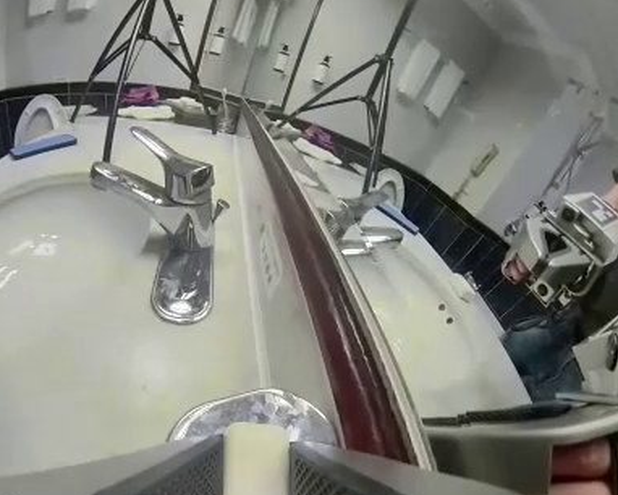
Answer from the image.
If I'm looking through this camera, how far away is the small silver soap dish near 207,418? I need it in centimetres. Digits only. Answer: 8.9
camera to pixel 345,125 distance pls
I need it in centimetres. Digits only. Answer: 153.3
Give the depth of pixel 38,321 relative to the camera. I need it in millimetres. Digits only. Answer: 137
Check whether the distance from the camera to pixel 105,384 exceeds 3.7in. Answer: Yes.
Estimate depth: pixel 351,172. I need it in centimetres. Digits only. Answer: 117.6
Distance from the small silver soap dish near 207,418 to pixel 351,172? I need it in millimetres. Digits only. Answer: 1194
